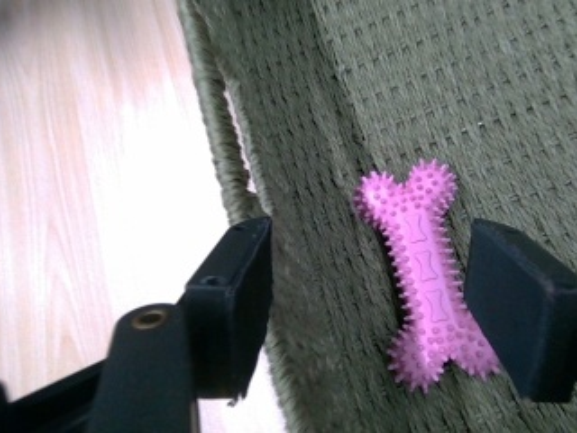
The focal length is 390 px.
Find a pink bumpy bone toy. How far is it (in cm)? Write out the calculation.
Location: (402, 208)
Edge pixels: (400, 184), (443, 363)
Size in the image = √((443 − 400)² + (363 − 184)²) = 184 px
Actual size ≈ 9.3 cm
Depth = focal length × actual size / size in the image = 390 × 9.3 / 184 = 19.7 cm
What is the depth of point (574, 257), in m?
0.216
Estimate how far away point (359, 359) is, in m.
0.221
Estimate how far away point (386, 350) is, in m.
0.219
